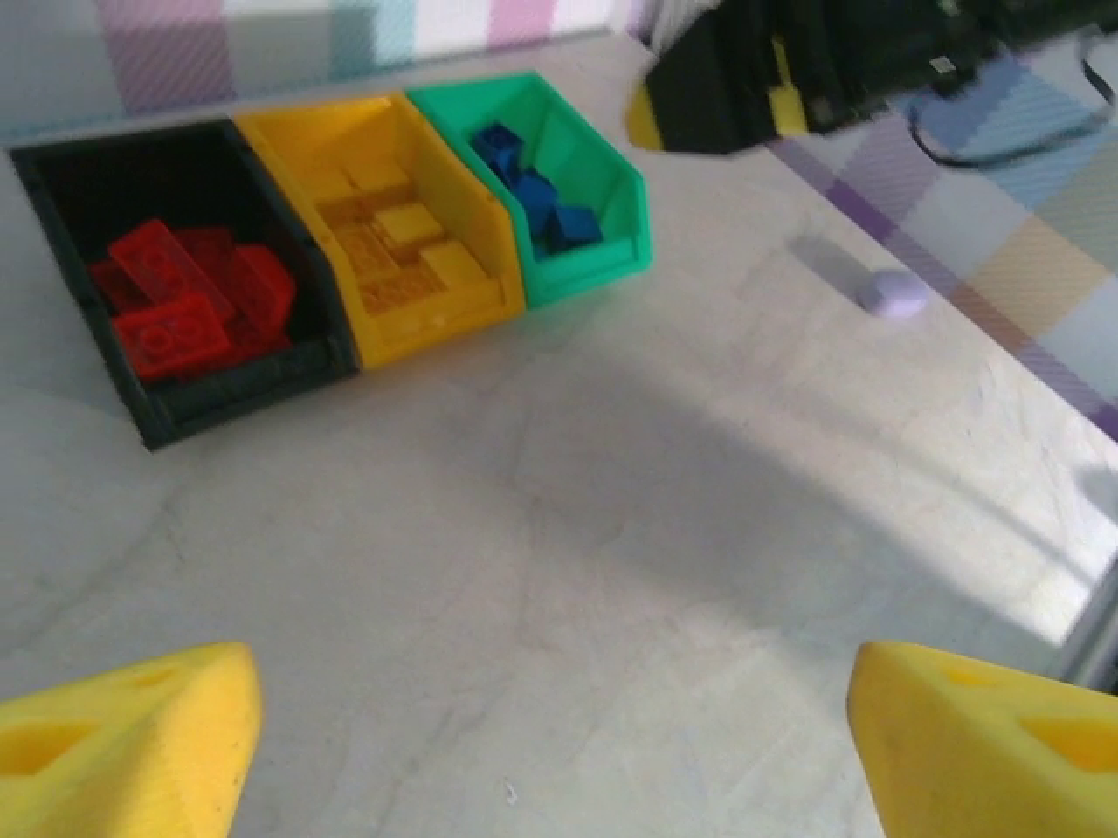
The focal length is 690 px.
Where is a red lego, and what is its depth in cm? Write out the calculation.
Position in the image: (149, 254)
Edges: (151, 298), (193, 262)
Size in the image = √((193 - 151)² + (298 - 262)²) = 55 px
Actual size ≈ 3.1 cm
Distance from the camera = focal length · actual size / size in the image = 690 · 3.1 / 55 = 38.9 cm
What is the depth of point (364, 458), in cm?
40.5
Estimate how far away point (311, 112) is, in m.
0.452
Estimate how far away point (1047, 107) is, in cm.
59.6
